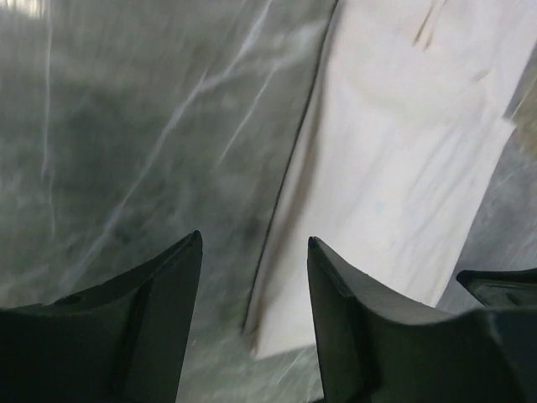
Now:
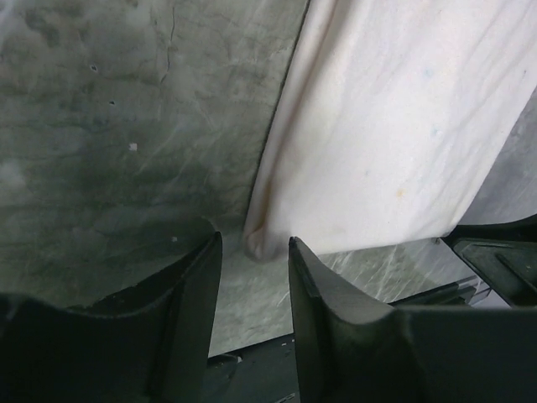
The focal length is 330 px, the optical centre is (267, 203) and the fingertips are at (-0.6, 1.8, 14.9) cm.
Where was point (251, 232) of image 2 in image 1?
[248, 335]
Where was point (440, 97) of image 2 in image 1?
[393, 220]
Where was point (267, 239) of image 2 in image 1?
[260, 340]
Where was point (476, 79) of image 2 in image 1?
[423, 201]
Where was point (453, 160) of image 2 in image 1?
[417, 259]
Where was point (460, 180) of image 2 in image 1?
[429, 270]
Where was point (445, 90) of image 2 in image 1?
[396, 214]
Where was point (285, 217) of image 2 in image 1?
[272, 325]
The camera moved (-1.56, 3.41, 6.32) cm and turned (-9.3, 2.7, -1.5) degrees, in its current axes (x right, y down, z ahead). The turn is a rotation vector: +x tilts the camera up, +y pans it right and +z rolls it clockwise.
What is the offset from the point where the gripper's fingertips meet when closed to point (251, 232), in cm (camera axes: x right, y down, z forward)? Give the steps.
In image 1: (248, 335)
Lens distortion: small
Without the rotation = (248, 335) rotated by (9.3, -2.7, 1.5) degrees = (231, 276)
Shift in y = 276 - 232 = 44 px
Pixels from centre = 276 - 203 = 73 px
Depth = (focal length × move down - pixels from centre × move ahead) / shift = (330 × 3.41 - 73 × 6.32) / 44 = (1125.3 - 461.36) / 44 = 663.94 / 44 = 15.1 cm
Right of the camera = (x - centre x) × depth / focal length = (251 - 267) × 15.1 / 330 = -0.7 cm
Down from the camera = (y - centre y) × depth / focal length = (232 - 203) × 15.1 / 330 = 1.3 cm
Offset = (right, down, depth) - fingertips = (-0.7, 1.3, 15.1) - (-0.6, 1.8, 14.9) = (-0.1, -0.5, 0.2) cm
Between the fingers? yes
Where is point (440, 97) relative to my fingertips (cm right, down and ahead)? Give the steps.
In image 1: (393, 220)
Lens distortion: small
Without the rotation = (393, 220) rotated by (9.3, -2.7, 1.5) degrees = (376, 169)
Shift in y = 169 - 97 = 72 px
Pixels from centre = 169 - 203 = -34 px
Depth = (focal length × move down - pixels from centre × move ahead) / shift = (330 × 3.41 - (-34) × 6.32) / 72 = (1125.3 - (-214.88)) / 72 = 1340.18 / 72 = 18.6 cm
Right of the camera ≈ 9.9 cm
Down from the camera ≈ -6.0 cm
Offset = (right, down, depth) - fingertips = (9.9, -6.0, 18.6) - (-0.6, 1.8, 14.9) = (10.5, -7.8, 3.7) cm
Between the fingers? no
